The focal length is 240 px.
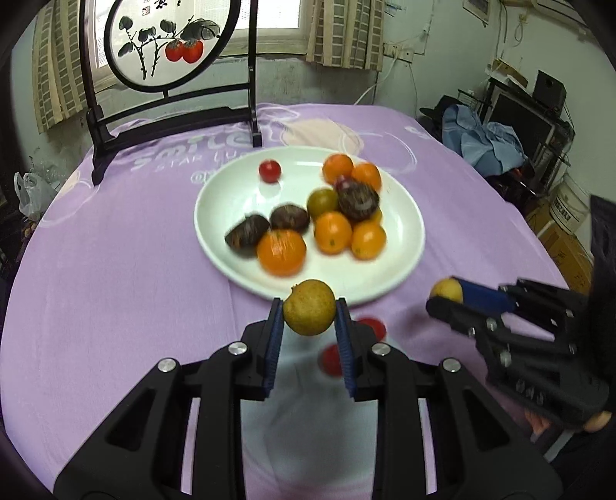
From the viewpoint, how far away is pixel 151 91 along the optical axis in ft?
1.00

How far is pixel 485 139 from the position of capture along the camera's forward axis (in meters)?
0.81

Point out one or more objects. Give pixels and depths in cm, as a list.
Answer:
- yellow-brown fruit (309,308): 10.7 cm

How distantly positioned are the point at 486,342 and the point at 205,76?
1.14 m

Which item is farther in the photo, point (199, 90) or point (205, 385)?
point (199, 90)

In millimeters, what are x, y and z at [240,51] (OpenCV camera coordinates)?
(-281, -811, 717)

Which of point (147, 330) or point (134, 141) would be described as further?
point (134, 141)

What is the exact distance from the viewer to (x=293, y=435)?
0.13 meters

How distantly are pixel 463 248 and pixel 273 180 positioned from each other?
0.27 meters

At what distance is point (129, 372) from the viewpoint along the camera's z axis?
0.14 meters

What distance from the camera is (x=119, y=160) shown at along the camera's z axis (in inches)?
14.19

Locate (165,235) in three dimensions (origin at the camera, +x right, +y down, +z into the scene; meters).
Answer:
(-0.165, -0.011, 0.239)

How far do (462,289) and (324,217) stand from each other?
13.7 cm

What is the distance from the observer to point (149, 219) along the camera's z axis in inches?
9.99

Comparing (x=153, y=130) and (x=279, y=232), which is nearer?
(x=279, y=232)

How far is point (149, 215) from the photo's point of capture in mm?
257

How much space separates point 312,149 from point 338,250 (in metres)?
0.18

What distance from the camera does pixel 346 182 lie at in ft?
0.86
